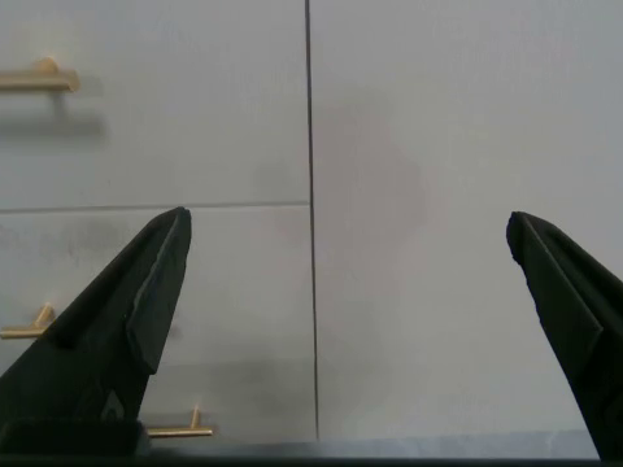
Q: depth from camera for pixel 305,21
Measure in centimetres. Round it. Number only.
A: 22
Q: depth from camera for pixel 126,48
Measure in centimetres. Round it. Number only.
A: 23
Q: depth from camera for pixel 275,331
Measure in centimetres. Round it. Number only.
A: 43
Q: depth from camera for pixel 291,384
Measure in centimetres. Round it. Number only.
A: 52
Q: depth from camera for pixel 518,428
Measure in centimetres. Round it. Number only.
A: 65
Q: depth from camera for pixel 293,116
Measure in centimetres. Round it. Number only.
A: 26
